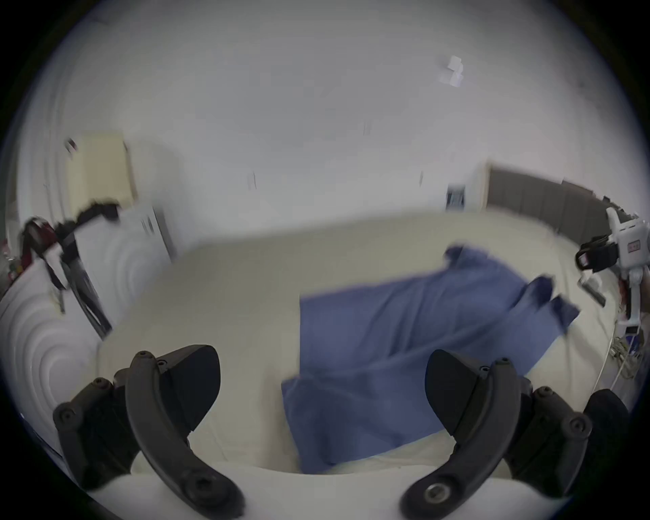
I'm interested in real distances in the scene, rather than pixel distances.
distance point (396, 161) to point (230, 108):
96.3 cm
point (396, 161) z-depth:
96.5 cm
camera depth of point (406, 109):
81.2 cm
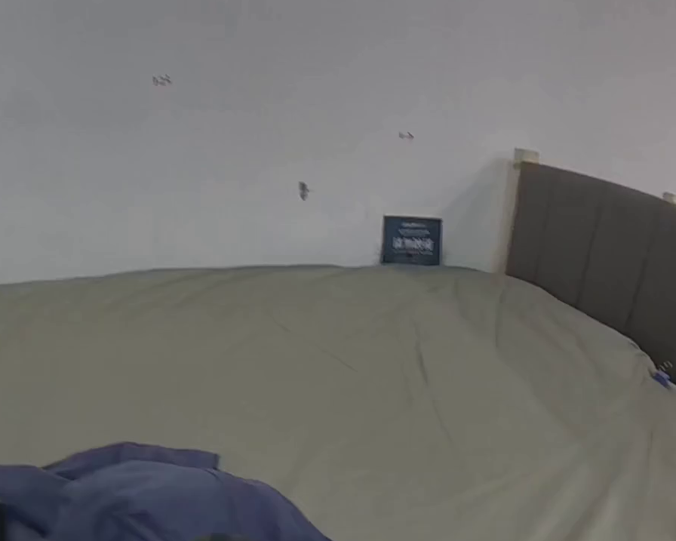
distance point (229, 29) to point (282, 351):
78.3 cm
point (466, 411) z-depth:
52.6 cm
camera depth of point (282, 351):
63.0 cm
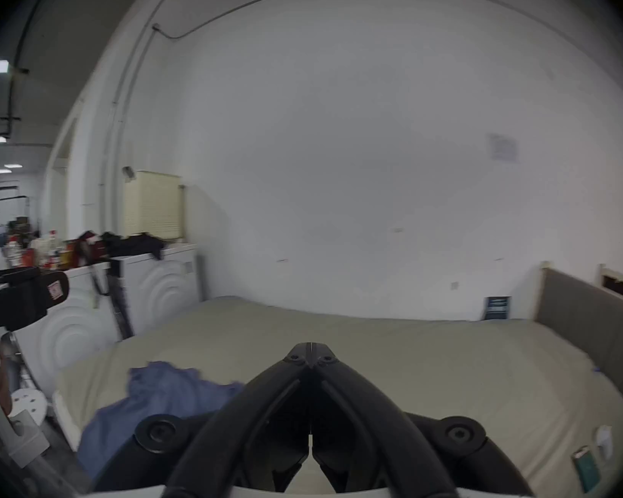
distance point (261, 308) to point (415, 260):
87.5 cm
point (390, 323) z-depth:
98.8 cm
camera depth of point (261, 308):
117.3 cm
